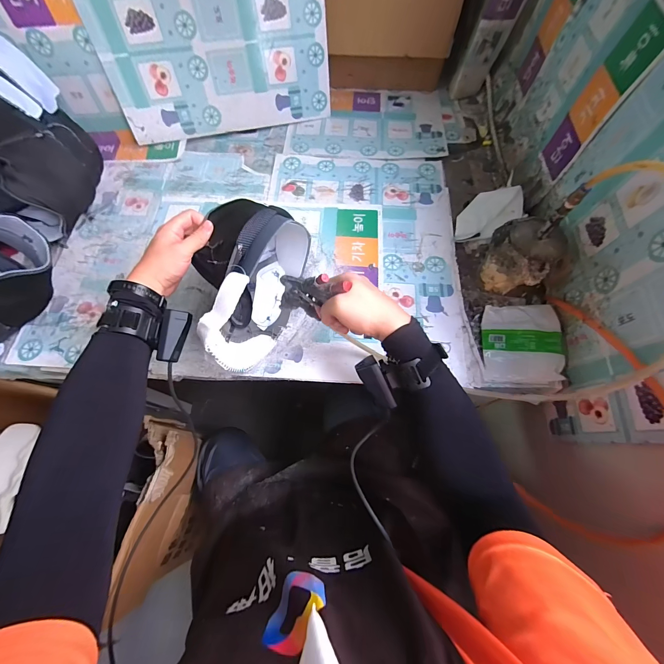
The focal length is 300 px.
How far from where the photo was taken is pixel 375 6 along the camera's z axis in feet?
2.138

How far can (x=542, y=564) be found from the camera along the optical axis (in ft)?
0.808

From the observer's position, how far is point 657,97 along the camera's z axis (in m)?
0.384

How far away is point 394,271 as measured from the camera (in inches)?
22.87

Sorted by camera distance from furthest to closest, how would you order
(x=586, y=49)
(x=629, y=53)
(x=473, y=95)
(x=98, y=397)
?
(x=473, y=95)
(x=586, y=49)
(x=629, y=53)
(x=98, y=397)

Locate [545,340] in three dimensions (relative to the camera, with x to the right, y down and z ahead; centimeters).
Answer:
(35.4, 1.4, 49.5)

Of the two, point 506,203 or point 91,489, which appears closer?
point 91,489

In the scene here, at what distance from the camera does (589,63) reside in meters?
0.491

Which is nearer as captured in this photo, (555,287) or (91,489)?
(91,489)

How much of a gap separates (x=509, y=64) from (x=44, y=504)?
3.851 feet

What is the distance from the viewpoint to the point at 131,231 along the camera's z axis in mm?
626

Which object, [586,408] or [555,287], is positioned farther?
[555,287]

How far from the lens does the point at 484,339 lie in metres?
0.525

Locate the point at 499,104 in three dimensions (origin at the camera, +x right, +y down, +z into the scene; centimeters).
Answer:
(41.9, -56.9, 74.3)

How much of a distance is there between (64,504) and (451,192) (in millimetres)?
804

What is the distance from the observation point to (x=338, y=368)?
494 millimetres

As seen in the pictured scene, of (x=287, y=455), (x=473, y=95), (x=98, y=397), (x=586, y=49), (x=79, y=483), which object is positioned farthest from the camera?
(x=287, y=455)

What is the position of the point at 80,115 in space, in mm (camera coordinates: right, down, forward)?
(-561, -484, 665)

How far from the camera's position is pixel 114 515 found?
1.028 feet

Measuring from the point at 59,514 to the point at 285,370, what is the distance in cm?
30.3

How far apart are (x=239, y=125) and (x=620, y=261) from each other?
32.33 inches

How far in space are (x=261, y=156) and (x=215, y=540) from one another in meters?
0.826

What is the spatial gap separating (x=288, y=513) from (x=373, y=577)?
22.7cm
